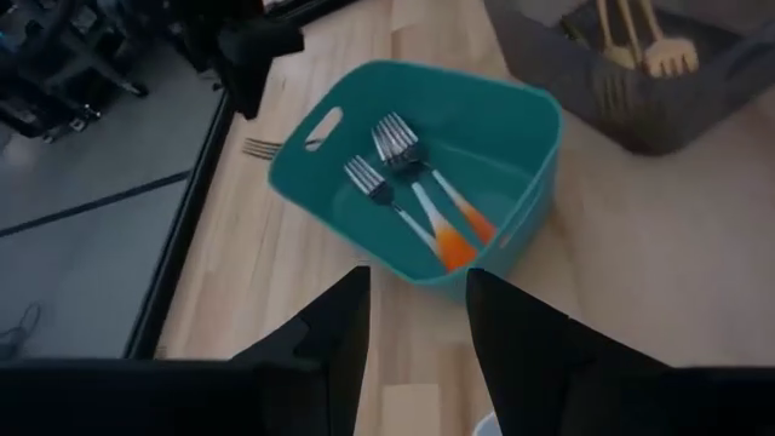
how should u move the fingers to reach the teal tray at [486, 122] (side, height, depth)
6.1 cm to the right, 2.5 cm up, 20.6 cm forward

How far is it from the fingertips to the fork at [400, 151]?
25.0 cm

